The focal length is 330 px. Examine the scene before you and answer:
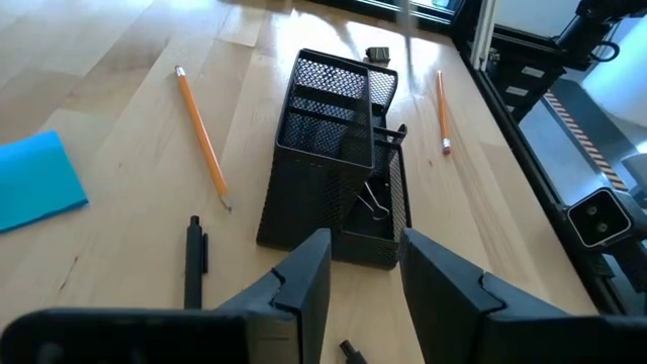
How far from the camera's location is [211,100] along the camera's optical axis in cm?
33.1

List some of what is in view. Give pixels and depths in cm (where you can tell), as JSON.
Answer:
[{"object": "binder clip", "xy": [376, 202], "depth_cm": 28.2}, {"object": "black pen", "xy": [194, 264], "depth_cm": 21.3}, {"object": "organizer", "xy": [339, 161]}]

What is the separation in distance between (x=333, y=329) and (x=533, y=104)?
678 millimetres

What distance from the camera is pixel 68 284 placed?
7.54 inches

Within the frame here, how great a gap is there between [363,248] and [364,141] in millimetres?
77

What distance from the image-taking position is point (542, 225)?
0.328 m

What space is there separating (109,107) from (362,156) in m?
0.236

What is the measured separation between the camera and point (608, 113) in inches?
92.79

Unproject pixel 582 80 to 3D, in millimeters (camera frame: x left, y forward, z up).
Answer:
(-1992, 2512, 818)

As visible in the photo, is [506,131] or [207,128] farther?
[506,131]

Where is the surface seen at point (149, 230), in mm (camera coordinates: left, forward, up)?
(123, 227, -31)

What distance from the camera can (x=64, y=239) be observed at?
208 millimetres

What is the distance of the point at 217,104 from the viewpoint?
0.330m

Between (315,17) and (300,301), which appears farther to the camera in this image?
(315,17)

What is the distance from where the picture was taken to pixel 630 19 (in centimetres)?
56.1

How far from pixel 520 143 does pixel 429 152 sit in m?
0.139

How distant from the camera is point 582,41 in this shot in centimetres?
59.8
